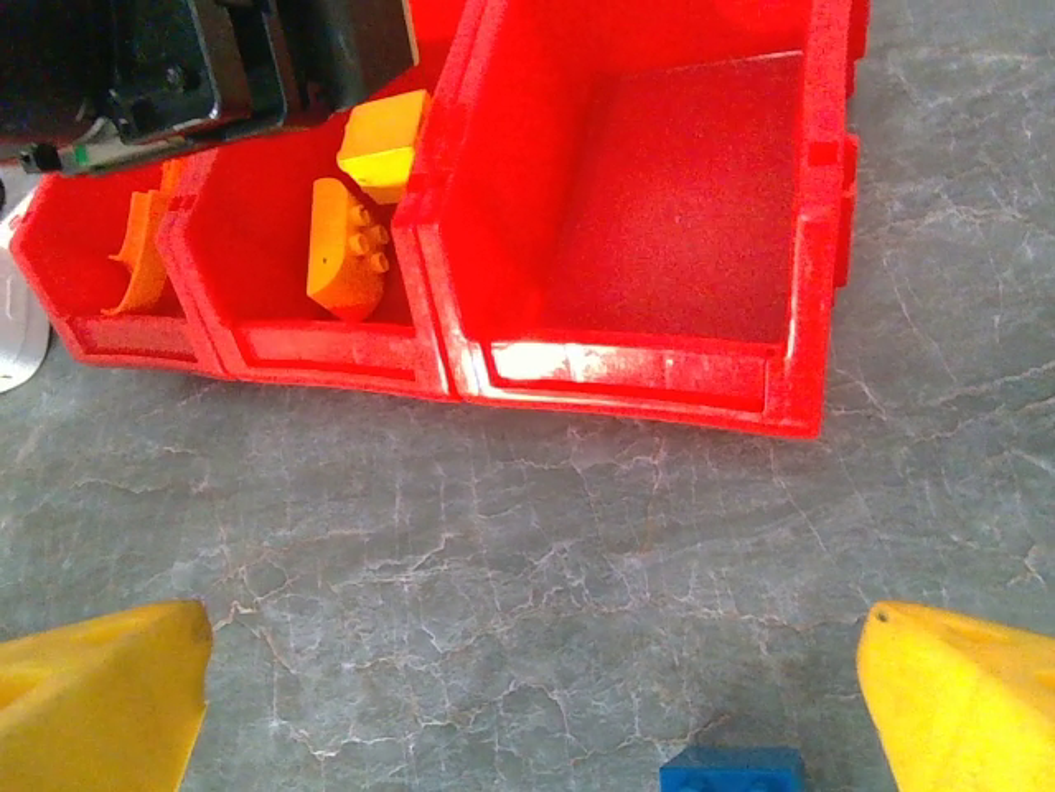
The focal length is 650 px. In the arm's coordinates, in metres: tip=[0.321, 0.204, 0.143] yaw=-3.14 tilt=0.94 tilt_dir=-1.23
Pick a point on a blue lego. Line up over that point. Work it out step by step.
Blue lego: at (698, 768)
Where the gripper would land: (705, 654)
Offset right in the image ≈ 0.003 m
Offset up in the image ≈ -0.027 m
Image right, in the arm's axes = (cos(yaw), sin(yaw)) = (cos(-3.14), sin(-3.14)) = (-1.000, -0.002)
Image up, in the arm's axes = (-sin(yaw), cos(yaw)) = (0.002, -1.000)
Move = offset right × image right + offset up × image up = 0.003 × (-1.000, -0.002) + (-0.027) × (0.002, -1.000) = (-0.003, 0.027) m
Target = tip + move = (0.321, 0.204) + (-0.003, 0.027) = (0.318, 0.231) m
Distance to move = √((-0.003)² + 0.027²) = 0.027 m
Lined up before the move (within 0.02 m)? 0.027 ≥ 0.02, so no
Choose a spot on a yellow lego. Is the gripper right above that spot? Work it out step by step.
Yellow lego: at (383, 131)
Where the gripper would land: (705, 654)
Offset right in the image ≈ -0.105 m
Offset up in the image ≈ 0.208 m
Image right, in the arm's axes = (cos(yaw), sin(yaw)) = (cos(-3.14), sin(-3.14)) = (-1.000, -0.002)
Image up, in the arm's axes = (-sin(yaw), cos(yaw)) = (0.002, -1.000)
Move = offset right × image right + offset up × image up = -0.105 × (-1.000, -0.002) + 0.208 × (0.002, -1.000) = (0.105, -0.208) m
Target = tip + move = (0.321, 0.204) + (0.105, -0.208) = (0.426, -0.004) m
Distance to move = √(0.105² + (-0.208)²) = 0.233 m
Lined up (within 0.02 m)? 0.233 ≥ 0.02, so no
